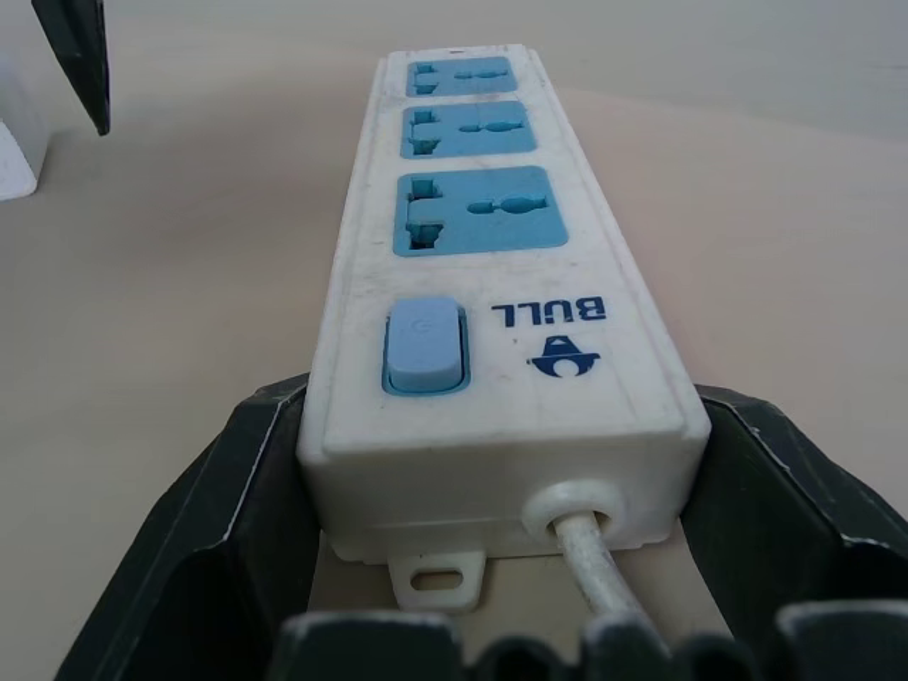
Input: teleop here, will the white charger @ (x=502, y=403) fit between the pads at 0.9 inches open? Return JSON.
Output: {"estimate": false}
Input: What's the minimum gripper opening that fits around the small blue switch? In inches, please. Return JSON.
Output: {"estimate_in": 0.4}
